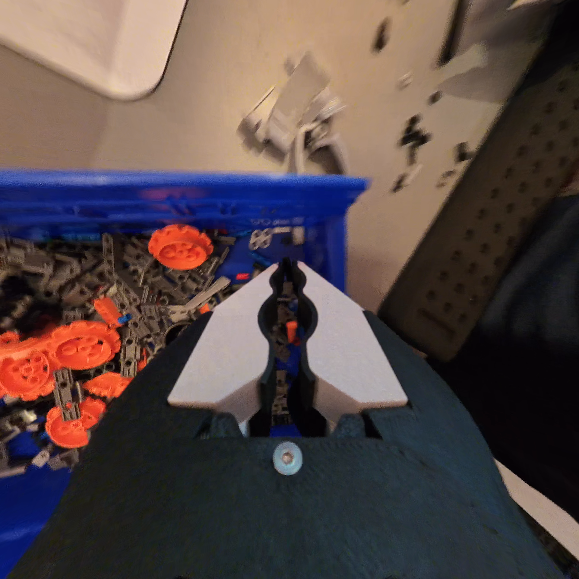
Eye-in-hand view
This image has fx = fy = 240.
Between the spot at pixel (65, 64) and the blue bin @ (188, 200), the lens is nearest to the blue bin @ (188, 200).
Between the spot at pixel (48, 225) and the spot at pixel (230, 41), the lens is nearest to the spot at pixel (48, 225).
Between the spot at pixel (71, 168) and the spot at pixel (498, 115), the lens is nearest to the spot at pixel (71, 168).
The scene depth at the spot at pixel (283, 219) is seventeen centimetres.
From the blue bin @ (188, 200) to the spot at pixel (4, 37) it is seventeen centimetres.
The estimated distance from the spot at pixel (48, 225) to the spot at pixel (283, 219) is fourteen centimetres.
From the viewpoint of this photo, the spot at pixel (4, 37) is fifteen centimetres away.
